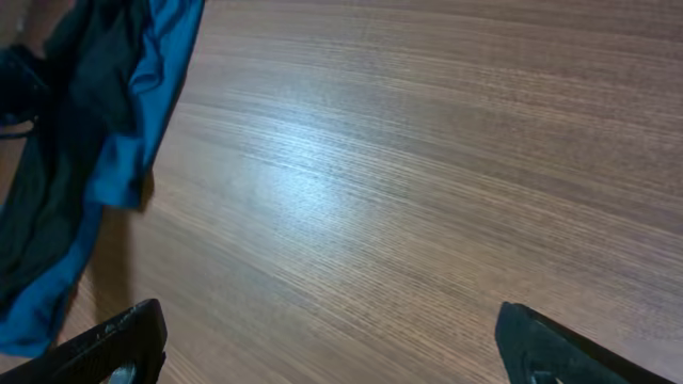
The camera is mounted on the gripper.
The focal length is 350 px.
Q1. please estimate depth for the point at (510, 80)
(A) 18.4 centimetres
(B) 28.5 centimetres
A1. B

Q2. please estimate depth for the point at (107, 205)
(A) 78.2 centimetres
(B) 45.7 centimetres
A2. B

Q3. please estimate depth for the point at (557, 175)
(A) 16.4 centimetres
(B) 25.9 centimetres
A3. B

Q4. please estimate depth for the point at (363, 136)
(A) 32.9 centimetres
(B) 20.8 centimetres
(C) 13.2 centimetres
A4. A

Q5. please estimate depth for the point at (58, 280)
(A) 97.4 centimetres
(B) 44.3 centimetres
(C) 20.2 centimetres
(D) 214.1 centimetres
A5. B

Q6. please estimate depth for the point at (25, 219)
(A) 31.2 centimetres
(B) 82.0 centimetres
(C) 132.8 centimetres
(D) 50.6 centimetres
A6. D

